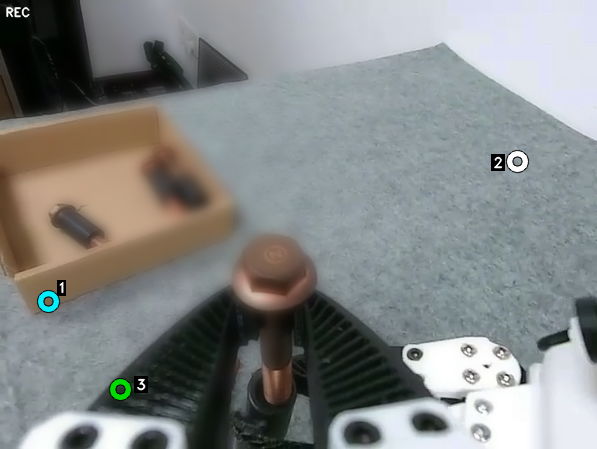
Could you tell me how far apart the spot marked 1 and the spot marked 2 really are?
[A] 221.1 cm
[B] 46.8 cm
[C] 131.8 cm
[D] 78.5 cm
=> [B] 46.8 cm
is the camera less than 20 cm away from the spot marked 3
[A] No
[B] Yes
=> [B] Yes
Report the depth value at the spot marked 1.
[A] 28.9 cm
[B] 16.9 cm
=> [A] 28.9 cm
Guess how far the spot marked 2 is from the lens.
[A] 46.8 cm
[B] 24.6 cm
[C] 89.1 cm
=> [A] 46.8 cm
